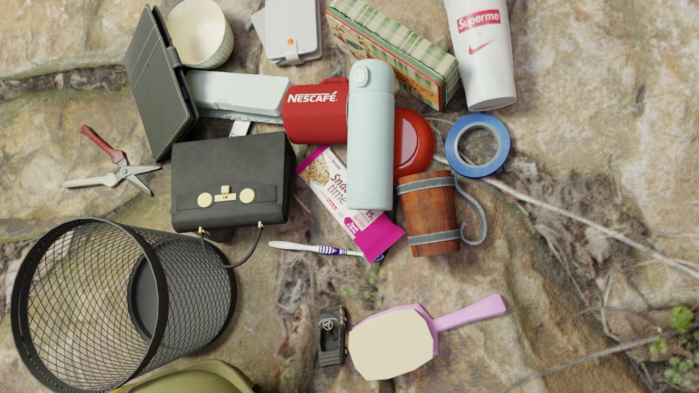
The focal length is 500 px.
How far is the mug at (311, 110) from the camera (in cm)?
76.5
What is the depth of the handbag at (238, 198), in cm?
73.9
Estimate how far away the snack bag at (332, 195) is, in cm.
76.0
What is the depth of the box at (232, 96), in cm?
81.5
